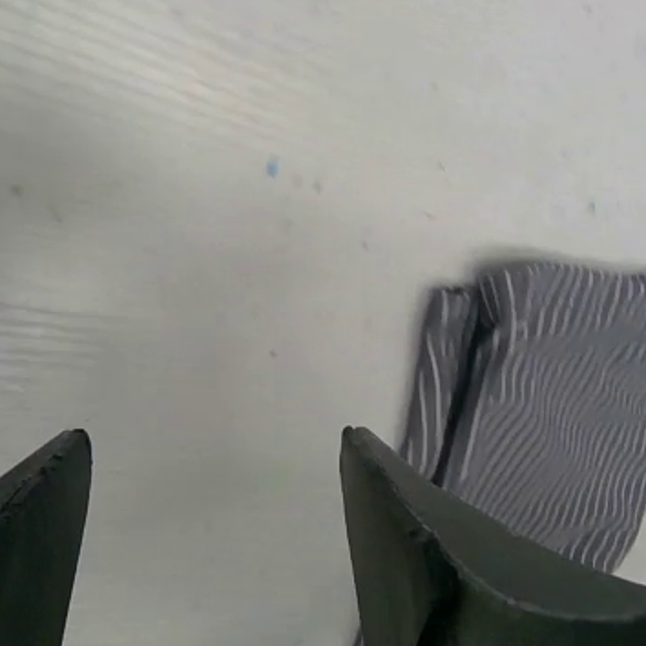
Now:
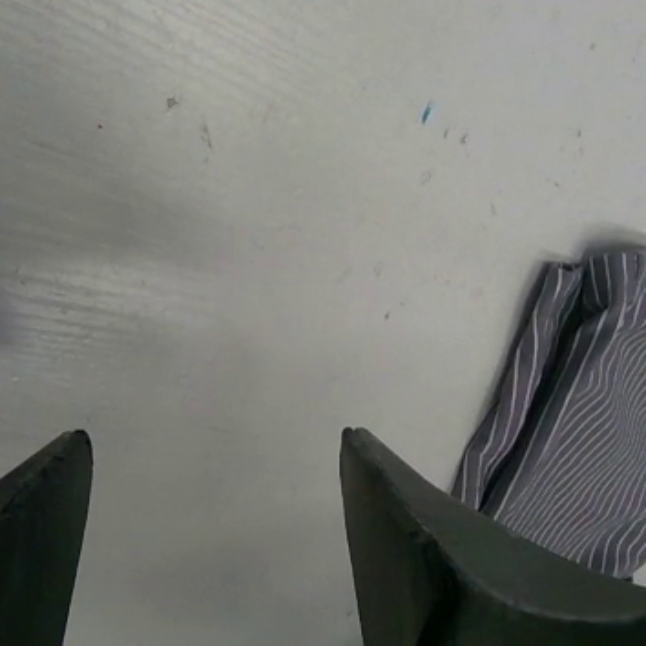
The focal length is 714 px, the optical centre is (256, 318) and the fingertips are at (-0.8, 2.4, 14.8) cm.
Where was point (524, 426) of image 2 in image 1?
[445, 446]
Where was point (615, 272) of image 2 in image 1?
[501, 290]
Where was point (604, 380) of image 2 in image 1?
[521, 393]
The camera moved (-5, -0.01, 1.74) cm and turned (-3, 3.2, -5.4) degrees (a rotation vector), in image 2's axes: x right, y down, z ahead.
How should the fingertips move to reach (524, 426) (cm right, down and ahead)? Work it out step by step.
Match in image 1: (445, 446)
Lens distortion: small
With the camera's turn undone = (445, 446) rotated by (3, -3.2, 5.4) degrees = (391, 421)
Parallax in x = 391 - 524 = -133 px
Pixels from centre = 391 - 256 = 135 px
Depth = (focal length · move right - pixels from centre · move ahead) / parallax = (714 · (-5) - 135 · 1.74) / (-133) = (-3570 - 234.9) / (-133) = -3804.9 / (-133) = 28.6 cm
Right of the camera = (x - centre x) · depth / focal length = (524 - 256) · 28.6 / 714 = 10.7 cm
Down from the camera = (y - centre y) · depth / focal length = (426 - 318) · 28.6 / 714 = 4.3 cm
From the fingertips = (right, down, depth) - fingertips = (10.7, 4.3, 28.6) - (-0.8, 2.4, 14.8) = (11.5, 1.9, 13.8) cm
Would the fingertips close on that exact spot? no
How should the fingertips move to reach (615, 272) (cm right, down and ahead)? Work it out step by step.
Match in image 1: (501, 290)
Lens distortion: small
With the camera's turn undone = (501, 290) rotated by (3, -3.2, 5.4) degrees = (461, 274)
Parallax in x = 461 - 615 = -154 px
Pixels from centre = 461 - 256 = 205 px
Depth = (focal length · move right - pixels from centre · move ahead) / parallax = (714 · (-5) - 205 · 1.74) / (-154) = (-3570 - 356.7) / (-154) = -3926.7 / (-154) = 25.5 cm
Right of the camera ≈ 13.0 cm
Down from the camera ≈ -1.6 cm
From the fingertips = (right, down, depth) - fingertips = (13.0, -1.6, 25.5) - (-0.8, 2.4, 14.8) = (13.8, -4.0, 10.7) cm
Would the fingertips close on that exact spot? no
